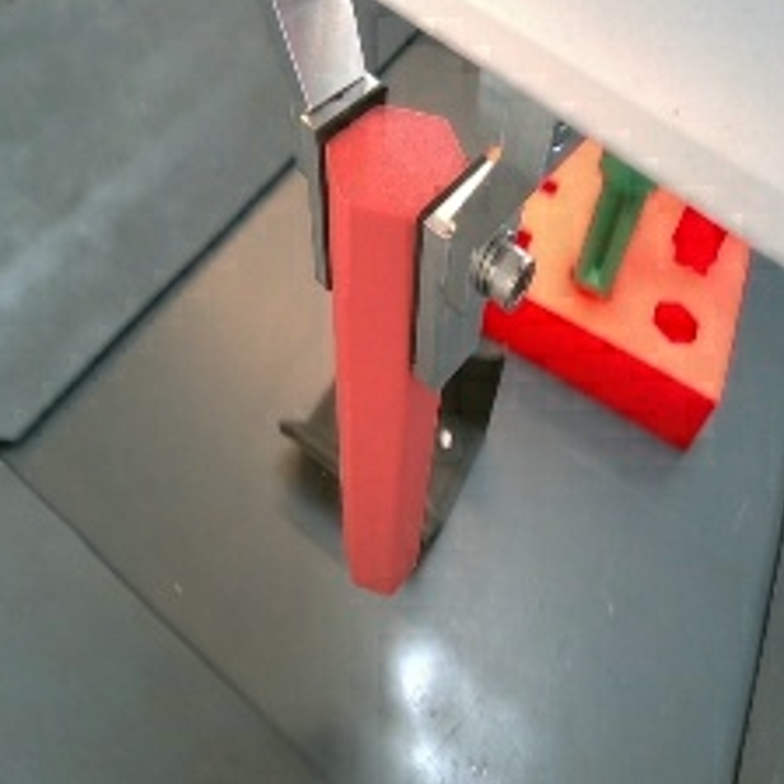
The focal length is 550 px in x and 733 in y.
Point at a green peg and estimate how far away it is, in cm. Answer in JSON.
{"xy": [624, 190], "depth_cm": 36.9}
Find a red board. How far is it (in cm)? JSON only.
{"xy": [656, 351], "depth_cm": 40.3}
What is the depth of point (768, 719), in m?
0.323
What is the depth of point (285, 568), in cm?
37.3
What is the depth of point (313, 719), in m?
0.330
